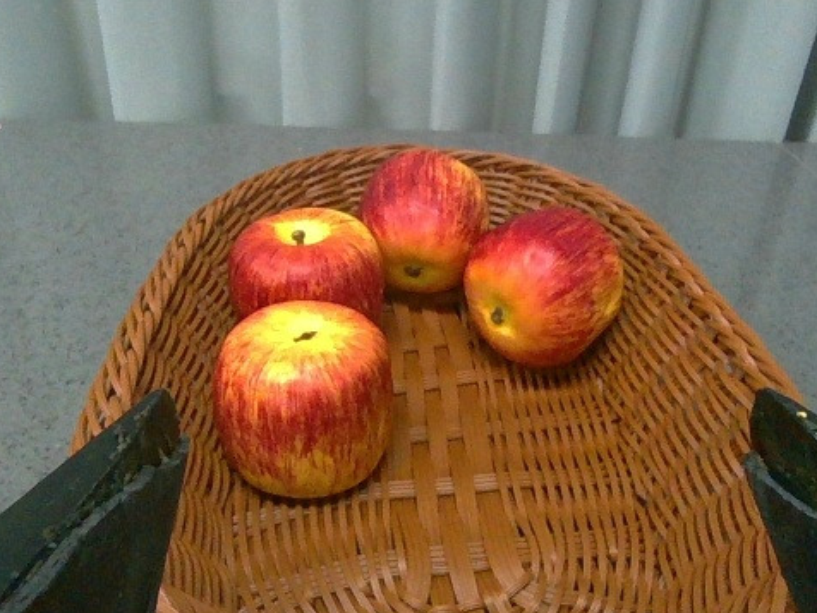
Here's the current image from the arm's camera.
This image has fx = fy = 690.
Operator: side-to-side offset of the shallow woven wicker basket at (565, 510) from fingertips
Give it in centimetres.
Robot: Estimate: 5.7cm to the right.
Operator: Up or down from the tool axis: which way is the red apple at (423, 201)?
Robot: It's down in the gripper's frame.
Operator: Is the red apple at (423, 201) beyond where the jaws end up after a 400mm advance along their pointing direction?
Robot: No
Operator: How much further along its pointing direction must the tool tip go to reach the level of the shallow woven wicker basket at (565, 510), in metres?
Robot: Approximately 0.097m.
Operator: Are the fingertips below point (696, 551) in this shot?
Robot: No.
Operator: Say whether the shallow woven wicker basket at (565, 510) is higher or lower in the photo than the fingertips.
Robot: In the photo, the shallow woven wicker basket at (565, 510) appears lower than the fingertips.
